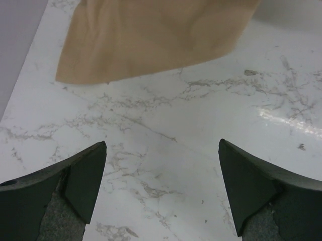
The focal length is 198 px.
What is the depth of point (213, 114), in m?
0.24
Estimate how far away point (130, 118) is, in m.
0.26
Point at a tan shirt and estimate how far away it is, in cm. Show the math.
Pixel: (151, 35)
Endpoints: (64, 42), (236, 42)
Apparent size = 236 - 64 = 172 px
Physical size ≈ 24.2 cm
Depth = focal length × physical size / apparent size = 198 × 24.2 / 172 = 27.9 cm
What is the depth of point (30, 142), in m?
0.30
